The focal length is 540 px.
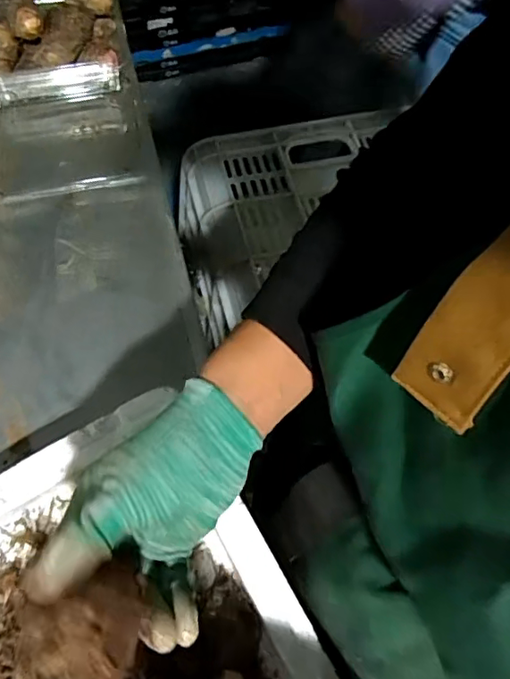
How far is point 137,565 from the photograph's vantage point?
32.2 cm

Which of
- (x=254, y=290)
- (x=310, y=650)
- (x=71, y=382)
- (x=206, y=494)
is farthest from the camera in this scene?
(x=254, y=290)

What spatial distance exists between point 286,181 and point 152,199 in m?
0.325

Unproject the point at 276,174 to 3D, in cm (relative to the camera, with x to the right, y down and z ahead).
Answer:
(3.2, -25.6, 80.0)

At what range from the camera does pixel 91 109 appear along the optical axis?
544 mm

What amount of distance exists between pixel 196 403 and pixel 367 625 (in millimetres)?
159

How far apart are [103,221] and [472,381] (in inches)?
15.85

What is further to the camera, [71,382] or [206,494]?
[71,382]

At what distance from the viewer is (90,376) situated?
1.547 feet

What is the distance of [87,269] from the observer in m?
0.498

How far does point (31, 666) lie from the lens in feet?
0.844

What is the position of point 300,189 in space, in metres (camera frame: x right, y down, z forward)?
(0.067, -0.231, 0.799)

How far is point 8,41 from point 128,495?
1.615ft

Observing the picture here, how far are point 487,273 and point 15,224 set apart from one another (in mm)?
451

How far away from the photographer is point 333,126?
32.86 inches

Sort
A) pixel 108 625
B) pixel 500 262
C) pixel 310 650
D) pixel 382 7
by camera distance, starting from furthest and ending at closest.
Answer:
1. pixel 382 7
2. pixel 310 650
3. pixel 108 625
4. pixel 500 262

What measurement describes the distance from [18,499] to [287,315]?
24.5cm

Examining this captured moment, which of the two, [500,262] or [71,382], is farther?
[71,382]

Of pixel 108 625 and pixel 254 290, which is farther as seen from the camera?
pixel 254 290

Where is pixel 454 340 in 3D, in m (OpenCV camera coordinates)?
(0.071, -0.003, 0.214)

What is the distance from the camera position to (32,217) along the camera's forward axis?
50.7cm

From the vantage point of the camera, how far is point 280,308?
0.332 metres

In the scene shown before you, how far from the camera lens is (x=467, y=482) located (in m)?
0.235
